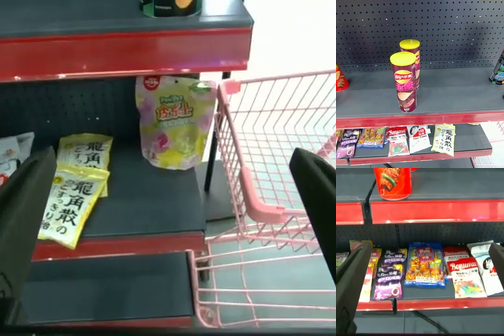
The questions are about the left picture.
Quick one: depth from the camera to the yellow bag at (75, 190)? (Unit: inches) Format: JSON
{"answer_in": 25.3}
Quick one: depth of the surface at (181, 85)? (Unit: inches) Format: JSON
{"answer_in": 25.1}
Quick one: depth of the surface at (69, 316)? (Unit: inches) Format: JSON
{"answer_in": 34.3}
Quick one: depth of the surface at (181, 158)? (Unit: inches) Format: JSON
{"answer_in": 27.4}
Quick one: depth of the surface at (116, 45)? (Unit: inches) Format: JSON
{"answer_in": 11.7}
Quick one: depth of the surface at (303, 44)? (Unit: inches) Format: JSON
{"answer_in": 87.1}
